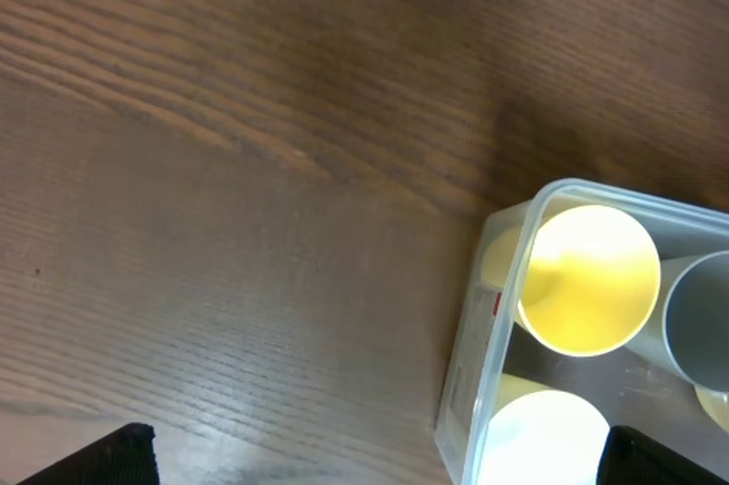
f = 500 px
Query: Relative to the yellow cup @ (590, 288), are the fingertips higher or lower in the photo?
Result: lower
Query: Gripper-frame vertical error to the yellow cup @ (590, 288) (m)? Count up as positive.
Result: -0.06
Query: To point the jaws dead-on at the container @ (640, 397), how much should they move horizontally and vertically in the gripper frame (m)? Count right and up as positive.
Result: [0.19, -0.16]
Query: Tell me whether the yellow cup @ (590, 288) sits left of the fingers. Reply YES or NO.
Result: NO
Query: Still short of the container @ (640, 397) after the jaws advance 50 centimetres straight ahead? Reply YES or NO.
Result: NO
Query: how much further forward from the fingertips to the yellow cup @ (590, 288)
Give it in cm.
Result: 19
